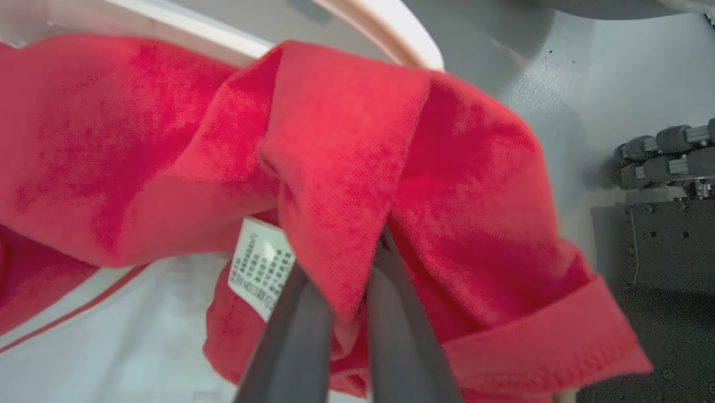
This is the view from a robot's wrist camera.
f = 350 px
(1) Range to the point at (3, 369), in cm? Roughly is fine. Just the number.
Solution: 13
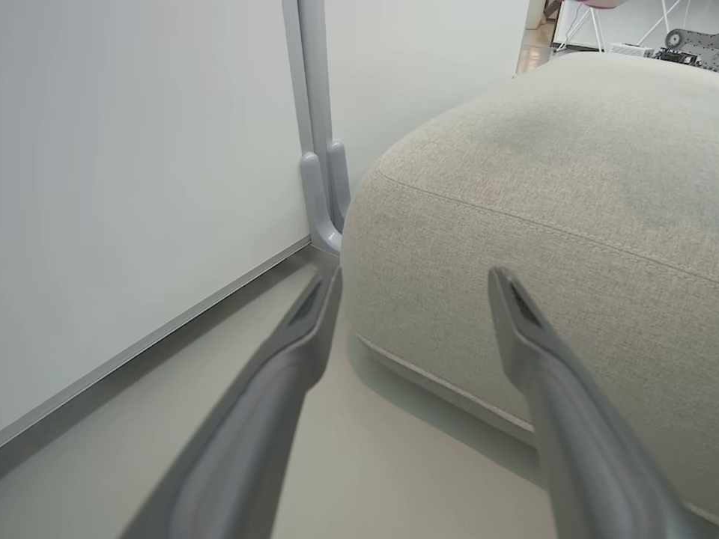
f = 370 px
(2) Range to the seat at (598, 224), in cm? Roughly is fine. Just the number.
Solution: 28
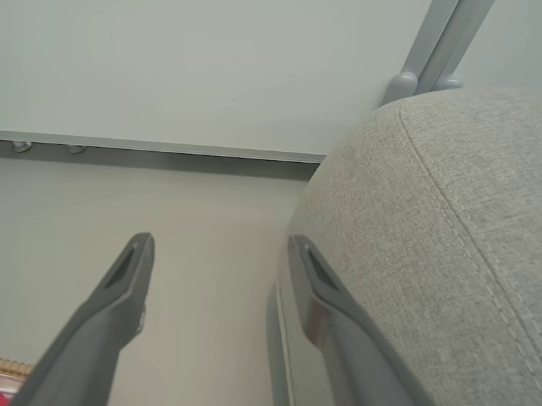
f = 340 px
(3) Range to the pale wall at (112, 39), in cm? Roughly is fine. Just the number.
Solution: 46
